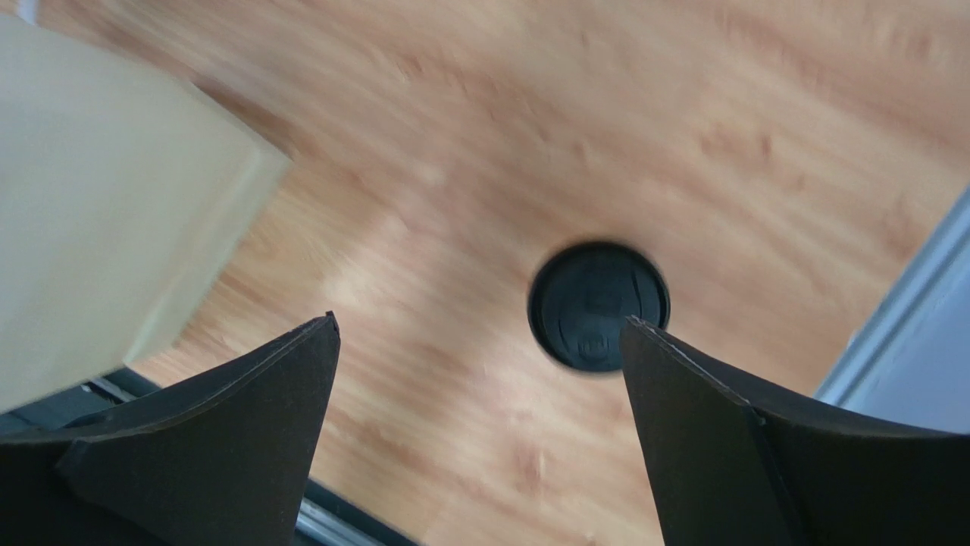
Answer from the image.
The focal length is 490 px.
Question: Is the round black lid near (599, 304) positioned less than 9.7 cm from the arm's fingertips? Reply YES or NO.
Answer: NO

